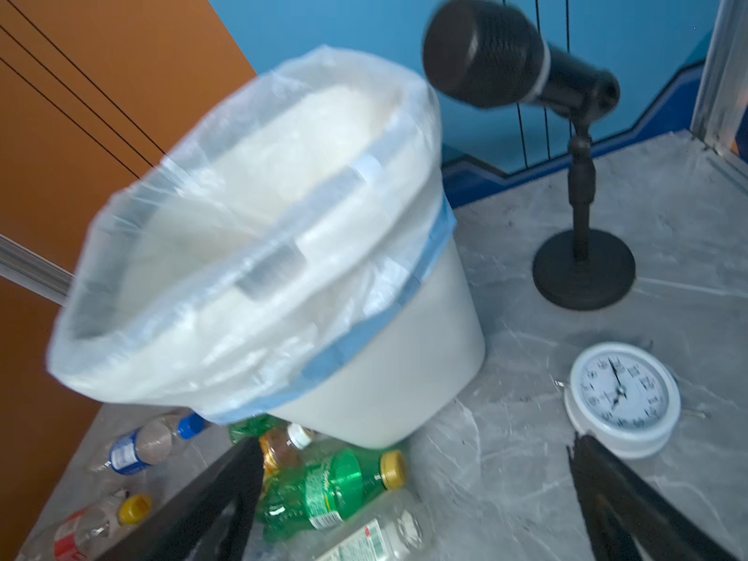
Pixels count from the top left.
Asked to hand over the right-hand one of the two as seen in the picture, which would you give, the green bottle @ (x=319, y=493) or the white alarm clock?
A) the green bottle
B) the white alarm clock
B) the white alarm clock
Are both of these false from the camera's view: 'the green bottle @ (x=319, y=493) is left of the gripper' and 'the gripper is right of the green bottle @ (x=319, y=493)'?
A) yes
B) no
B) no
If this photo were printed and then turned round through a half circle, which side would the white alarm clock be on, left or right?
A) left
B) right
A) left
If a loop walks image rows from top to bottom, which of the green bottle @ (x=319, y=493) or the white alarm clock does it hit first?
A) the green bottle
B) the white alarm clock
B) the white alarm clock
